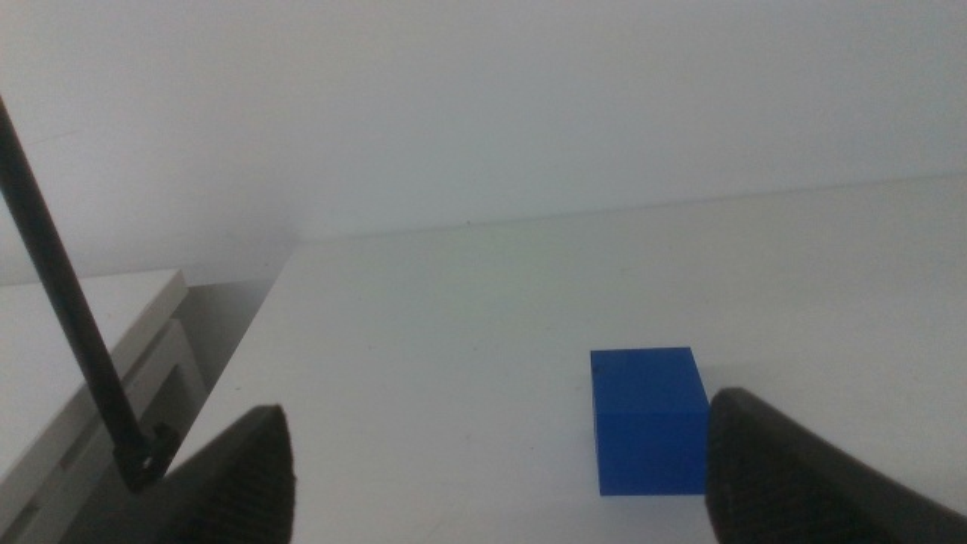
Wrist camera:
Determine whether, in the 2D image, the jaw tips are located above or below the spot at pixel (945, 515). Above.
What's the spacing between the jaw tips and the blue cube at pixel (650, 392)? About 211 millimeters.
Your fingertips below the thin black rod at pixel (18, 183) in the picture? Yes.
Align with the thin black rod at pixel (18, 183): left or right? Left.
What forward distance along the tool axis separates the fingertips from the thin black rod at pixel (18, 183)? About 273 millimeters.
